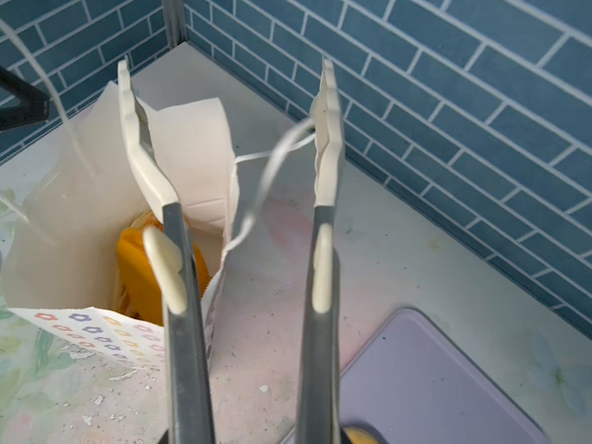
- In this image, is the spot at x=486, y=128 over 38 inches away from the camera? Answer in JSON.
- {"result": false}
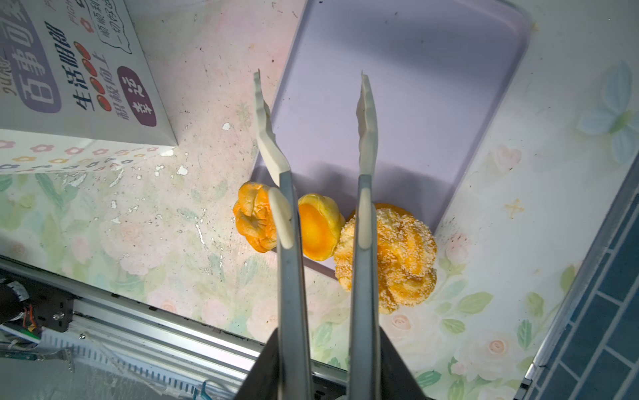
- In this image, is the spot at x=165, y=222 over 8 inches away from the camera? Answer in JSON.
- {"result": true}
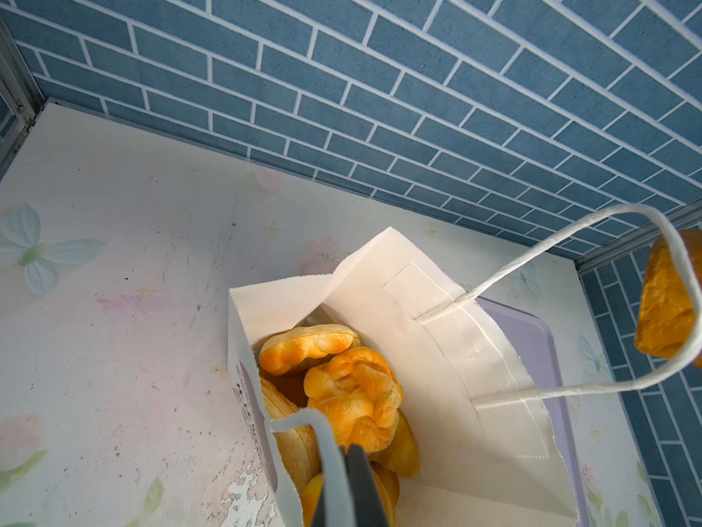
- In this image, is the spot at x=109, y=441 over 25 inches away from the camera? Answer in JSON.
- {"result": false}
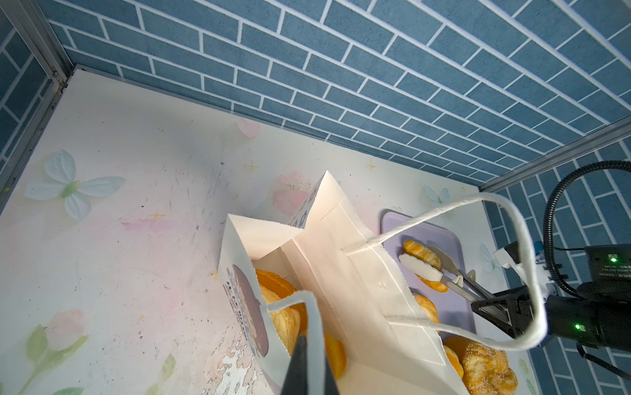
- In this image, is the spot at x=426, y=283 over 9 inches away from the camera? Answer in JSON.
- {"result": true}
